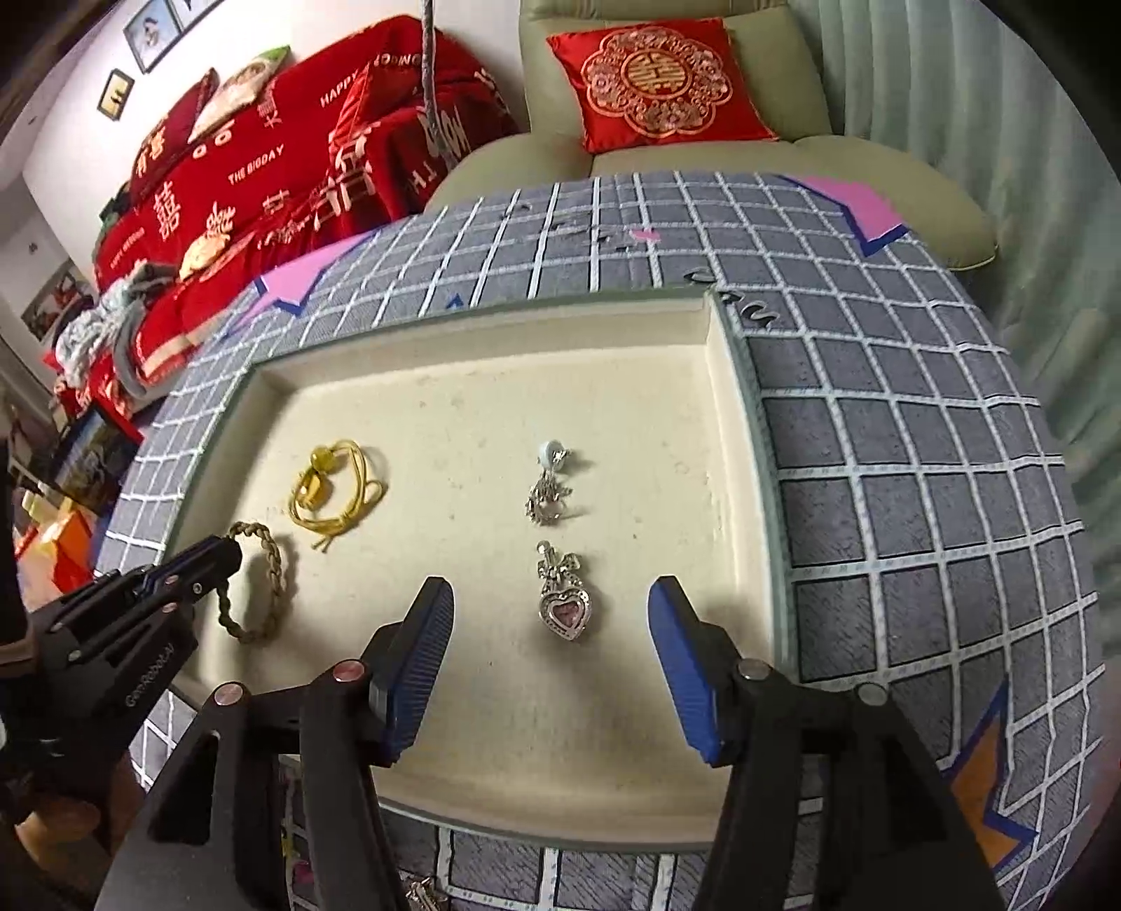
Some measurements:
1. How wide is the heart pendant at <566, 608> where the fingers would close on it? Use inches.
0.7 inches
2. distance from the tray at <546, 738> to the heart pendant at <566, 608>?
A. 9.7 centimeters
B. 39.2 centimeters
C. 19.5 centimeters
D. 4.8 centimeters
D.
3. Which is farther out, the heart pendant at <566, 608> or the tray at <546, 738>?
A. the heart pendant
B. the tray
A.
